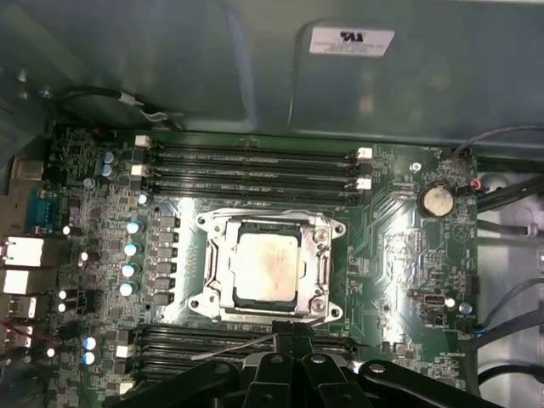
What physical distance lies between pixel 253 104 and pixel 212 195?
2.83 inches

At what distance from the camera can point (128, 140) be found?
24.3cm

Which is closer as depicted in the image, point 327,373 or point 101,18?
point 327,373

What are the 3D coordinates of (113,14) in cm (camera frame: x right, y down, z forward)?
(-6.0, -7.3, 12.5)

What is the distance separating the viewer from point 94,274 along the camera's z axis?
232 millimetres

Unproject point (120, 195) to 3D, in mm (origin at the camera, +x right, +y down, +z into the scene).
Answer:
(-108, -9, 238)

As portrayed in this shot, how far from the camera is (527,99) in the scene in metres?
0.17

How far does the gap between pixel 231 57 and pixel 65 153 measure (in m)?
0.16

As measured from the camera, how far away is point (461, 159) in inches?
9.40

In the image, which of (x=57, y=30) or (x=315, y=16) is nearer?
(x=315, y=16)

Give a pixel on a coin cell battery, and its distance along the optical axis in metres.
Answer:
(436, 201), 0.230 metres

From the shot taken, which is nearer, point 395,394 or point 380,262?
point 395,394

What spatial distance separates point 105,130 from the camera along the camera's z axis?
0.783ft

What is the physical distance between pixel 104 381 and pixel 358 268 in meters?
0.19

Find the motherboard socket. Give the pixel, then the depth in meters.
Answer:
[268, 268], 0.224 meters

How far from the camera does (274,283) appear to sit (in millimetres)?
223

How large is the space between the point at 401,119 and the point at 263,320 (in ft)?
0.51

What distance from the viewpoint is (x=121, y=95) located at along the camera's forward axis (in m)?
0.20

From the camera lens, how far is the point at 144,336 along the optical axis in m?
0.22
